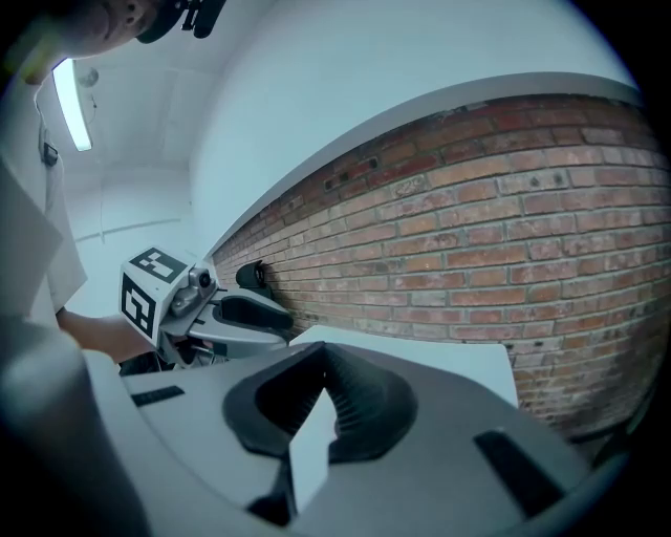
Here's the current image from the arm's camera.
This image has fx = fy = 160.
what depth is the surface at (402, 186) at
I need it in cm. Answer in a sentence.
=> Relative to the camera, the surface at (402, 186) sits at a depth of 41.9 centimeters.
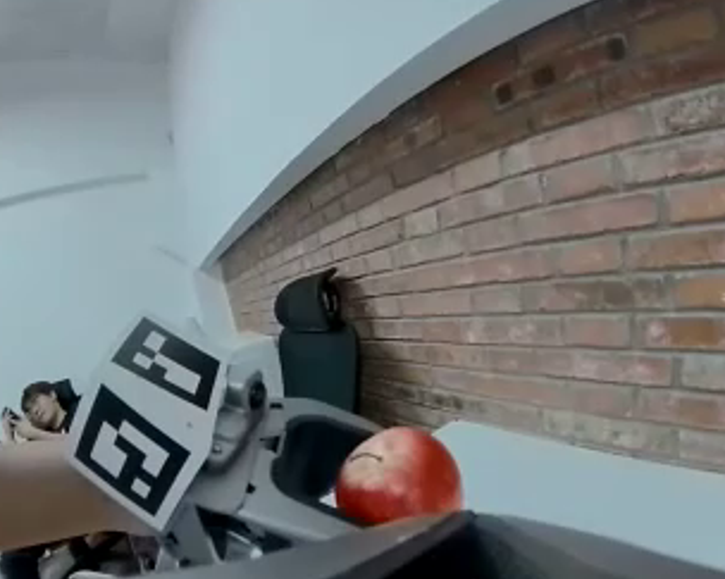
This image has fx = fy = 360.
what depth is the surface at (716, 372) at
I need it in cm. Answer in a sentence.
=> Relative to the camera, the surface at (716, 372) sits at a depth of 30.0 centimeters.
